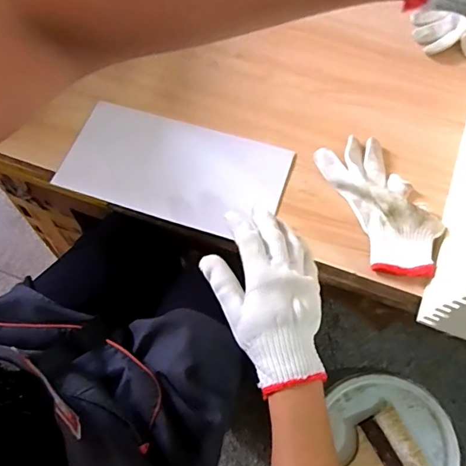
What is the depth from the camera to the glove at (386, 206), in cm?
53.0
